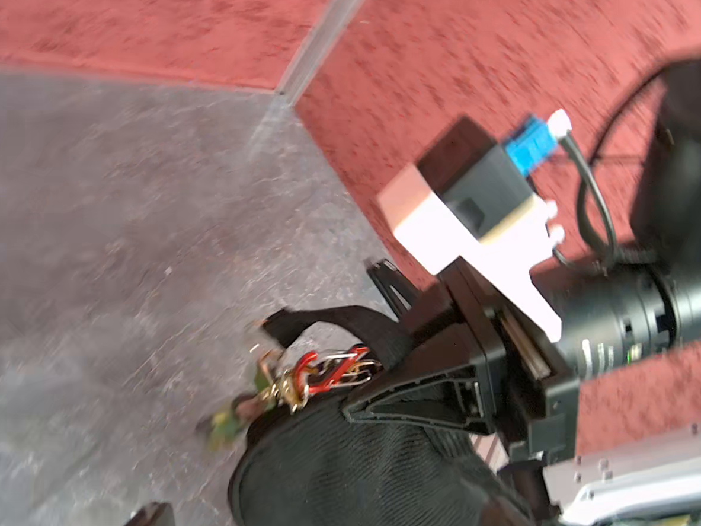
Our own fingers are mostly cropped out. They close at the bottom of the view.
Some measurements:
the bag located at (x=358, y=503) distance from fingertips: 170 mm.
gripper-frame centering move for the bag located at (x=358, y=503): Right by 21 mm; down by 133 mm.
